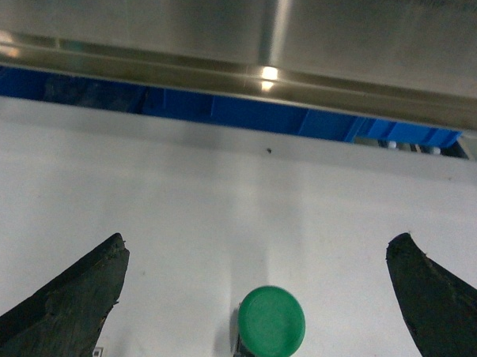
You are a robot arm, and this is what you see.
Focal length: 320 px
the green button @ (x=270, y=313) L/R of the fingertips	Right
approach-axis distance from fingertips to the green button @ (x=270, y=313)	3 cm
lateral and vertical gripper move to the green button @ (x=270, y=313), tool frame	Right: 1 cm; down: 8 cm
